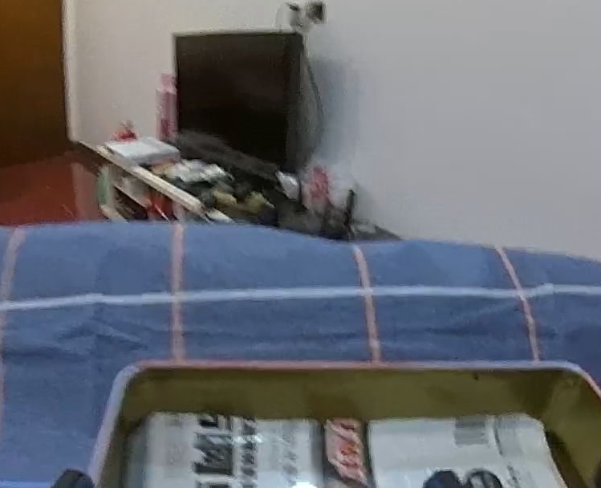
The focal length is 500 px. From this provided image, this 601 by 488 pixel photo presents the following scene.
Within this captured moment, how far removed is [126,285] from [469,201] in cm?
109.4

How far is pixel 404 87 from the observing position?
1.285m

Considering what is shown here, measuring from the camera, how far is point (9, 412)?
187 mm

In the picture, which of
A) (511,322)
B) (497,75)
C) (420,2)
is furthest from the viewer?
(420,2)

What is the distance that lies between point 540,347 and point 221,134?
1655 millimetres

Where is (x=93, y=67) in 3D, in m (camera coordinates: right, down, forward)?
(-1.511, -1.420, 3.360)

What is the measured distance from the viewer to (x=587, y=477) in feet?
0.587

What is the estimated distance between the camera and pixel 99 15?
310.3cm

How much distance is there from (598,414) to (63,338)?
0.802 feet

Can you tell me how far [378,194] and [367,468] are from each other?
1.279 meters

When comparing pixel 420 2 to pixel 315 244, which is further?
pixel 420 2

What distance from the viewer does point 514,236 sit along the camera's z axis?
1.094 meters

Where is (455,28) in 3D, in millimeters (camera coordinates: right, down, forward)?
(389, -555, 1113)

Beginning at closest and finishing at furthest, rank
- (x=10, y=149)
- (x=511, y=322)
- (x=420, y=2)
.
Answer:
(x=511, y=322) < (x=420, y=2) < (x=10, y=149)

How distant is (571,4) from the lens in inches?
33.63

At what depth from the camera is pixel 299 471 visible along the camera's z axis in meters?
0.182

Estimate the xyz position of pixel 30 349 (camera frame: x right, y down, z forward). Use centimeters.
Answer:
(-12.6, 4.5, 20.1)

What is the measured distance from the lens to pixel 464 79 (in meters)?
1.129

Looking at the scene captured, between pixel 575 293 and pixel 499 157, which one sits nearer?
pixel 575 293

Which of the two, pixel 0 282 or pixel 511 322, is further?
pixel 511 322

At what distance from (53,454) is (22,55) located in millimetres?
4348

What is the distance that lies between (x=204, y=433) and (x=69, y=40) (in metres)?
4.463

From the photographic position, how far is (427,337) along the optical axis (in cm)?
22.8
